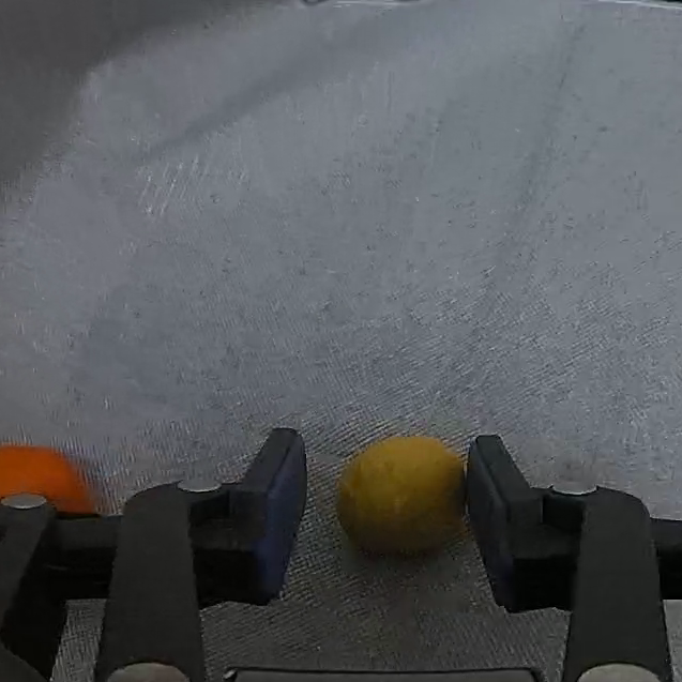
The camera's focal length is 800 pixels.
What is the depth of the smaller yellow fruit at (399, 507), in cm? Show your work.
Real size ≈ 2.7 cm
Edge pixels: (399, 436), (399, 557)
Apparent size = 557 - 436 = 121 px
Distance from the camera = focal length * real size / apparent size = 800 * 2.7 / 121 = 17.9 cm
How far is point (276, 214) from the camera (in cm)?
24.7
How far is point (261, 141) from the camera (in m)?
0.268
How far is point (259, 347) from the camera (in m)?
0.217
